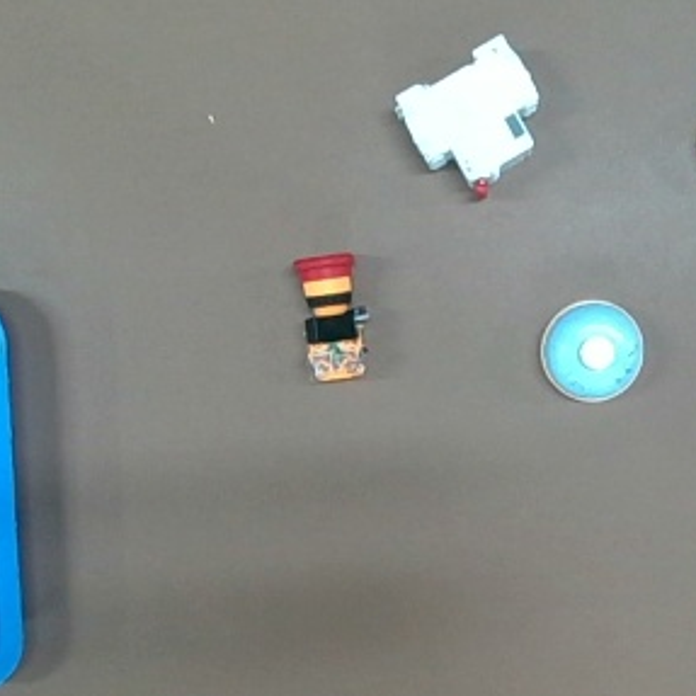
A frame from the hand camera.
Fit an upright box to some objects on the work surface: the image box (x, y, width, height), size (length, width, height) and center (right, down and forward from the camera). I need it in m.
light blue round lid: [541, 301, 102, 102]; [0.059, 0.055, 0.038]; [0.149, 0.002, 0.568] m

